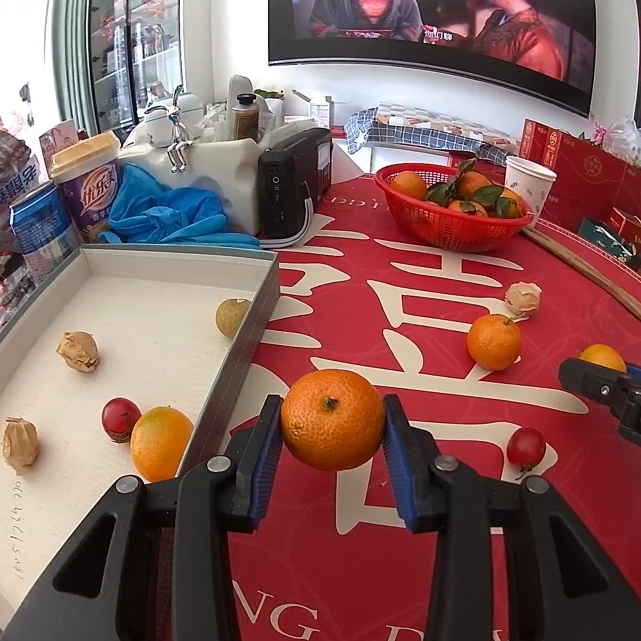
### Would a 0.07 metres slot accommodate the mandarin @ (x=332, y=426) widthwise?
Yes.

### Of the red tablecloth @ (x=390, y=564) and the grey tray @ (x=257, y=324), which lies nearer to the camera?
The red tablecloth.

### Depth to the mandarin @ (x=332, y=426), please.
9.6 centimetres.

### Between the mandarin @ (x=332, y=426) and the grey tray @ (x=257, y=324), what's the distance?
9.9 centimetres.

